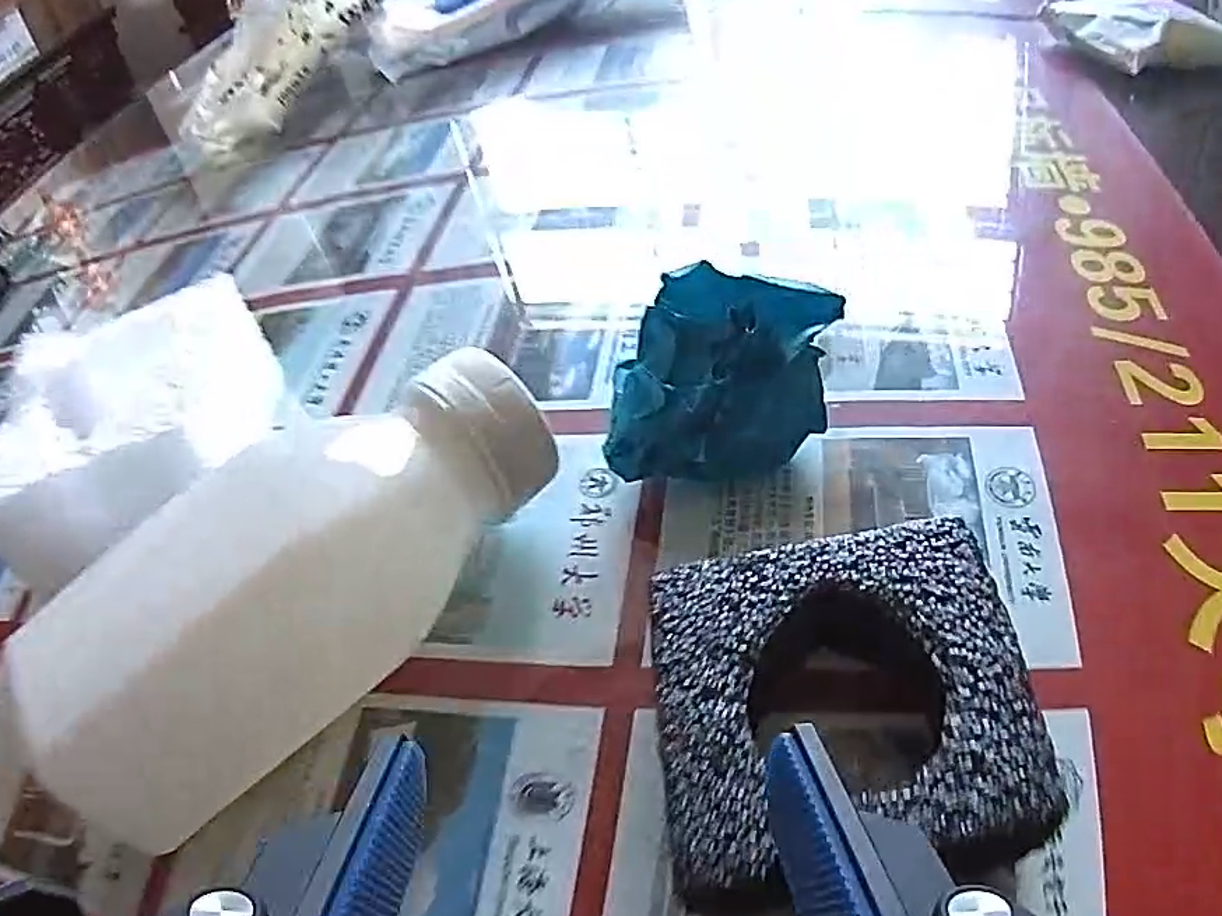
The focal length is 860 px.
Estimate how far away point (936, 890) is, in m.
0.083
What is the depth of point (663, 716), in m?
0.149
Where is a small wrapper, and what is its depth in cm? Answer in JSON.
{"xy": [1138, 37], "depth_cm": 31.4}
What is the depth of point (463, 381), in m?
0.188
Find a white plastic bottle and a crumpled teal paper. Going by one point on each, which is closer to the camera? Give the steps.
White plastic bottle: at (257, 603), depth ≈ 15.5 cm
Crumpled teal paper: at (719, 393), depth ≈ 19.4 cm
Compare the depths: 15.5 < 19.4
Closer: white plastic bottle
